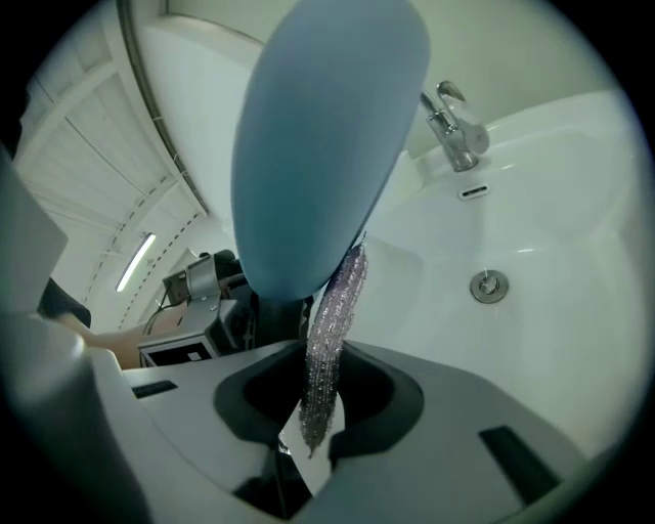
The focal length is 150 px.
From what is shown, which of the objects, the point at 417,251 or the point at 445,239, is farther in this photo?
the point at 417,251

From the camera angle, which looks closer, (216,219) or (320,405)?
(320,405)

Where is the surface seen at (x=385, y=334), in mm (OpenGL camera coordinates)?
(129, -149, -292)

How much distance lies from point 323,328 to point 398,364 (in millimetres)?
45

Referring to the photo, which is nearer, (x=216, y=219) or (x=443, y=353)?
(x=443, y=353)

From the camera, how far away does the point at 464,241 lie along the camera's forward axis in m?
0.23

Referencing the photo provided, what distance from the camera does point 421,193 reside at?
24.9cm

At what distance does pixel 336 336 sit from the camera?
0.09 metres

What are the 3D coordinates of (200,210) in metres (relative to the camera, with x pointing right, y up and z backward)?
(-2.715, 1.152, -2.770)

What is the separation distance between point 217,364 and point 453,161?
387 millimetres

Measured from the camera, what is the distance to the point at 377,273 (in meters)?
0.40

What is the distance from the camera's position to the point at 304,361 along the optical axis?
0.287 ft

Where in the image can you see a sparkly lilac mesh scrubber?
(333,318)

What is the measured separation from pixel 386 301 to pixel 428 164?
1.038 feet

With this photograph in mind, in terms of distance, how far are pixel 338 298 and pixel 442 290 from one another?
26.8cm

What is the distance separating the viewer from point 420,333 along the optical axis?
23.9 cm

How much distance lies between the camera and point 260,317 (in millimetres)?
136

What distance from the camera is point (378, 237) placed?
0.39 m
